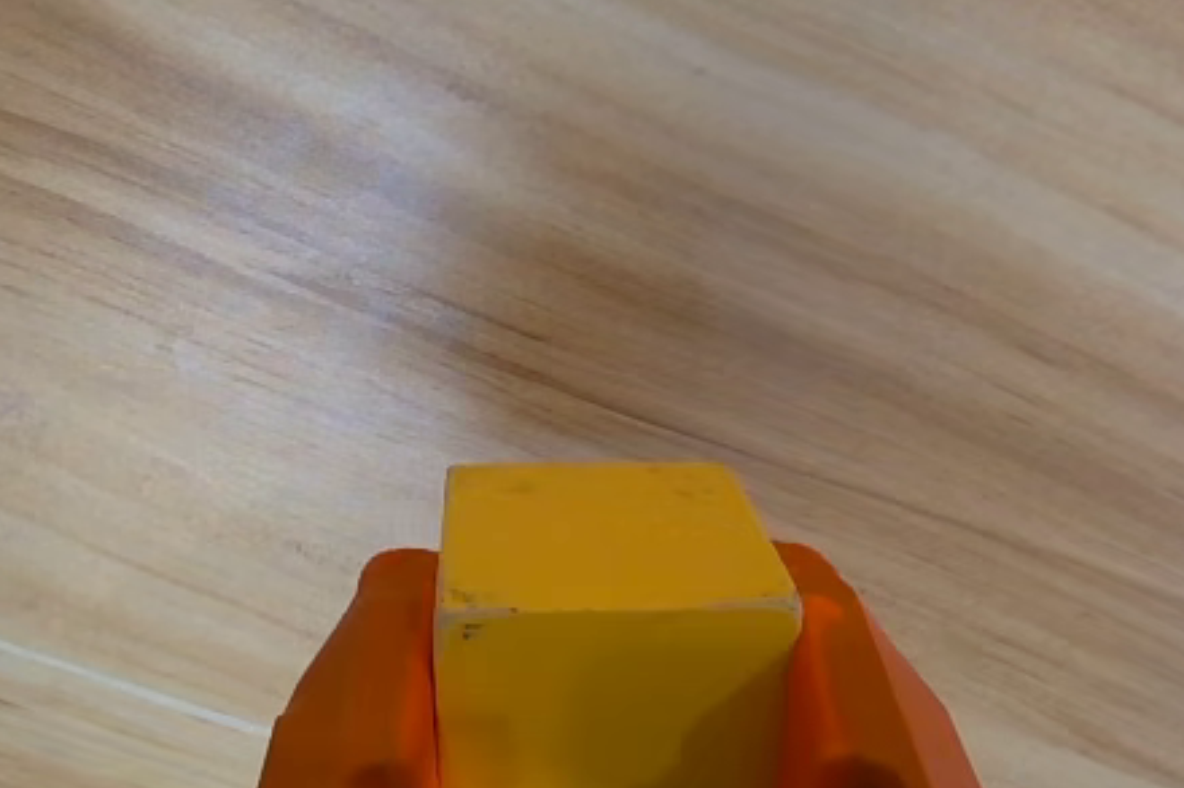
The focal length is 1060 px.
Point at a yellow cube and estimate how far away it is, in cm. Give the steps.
Position in the image: (620, 614)
Edge pixels: (437, 654), (787, 654)
Size in pixels = 787 - 437 = 350 px
Real size ≈ 3.9 cm
Distance = focal length * real size / size in pixels = 1060 * 3.9 / 350 = 11.8 cm
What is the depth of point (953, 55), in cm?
17.8
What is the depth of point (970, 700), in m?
0.235
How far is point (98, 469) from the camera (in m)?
0.204
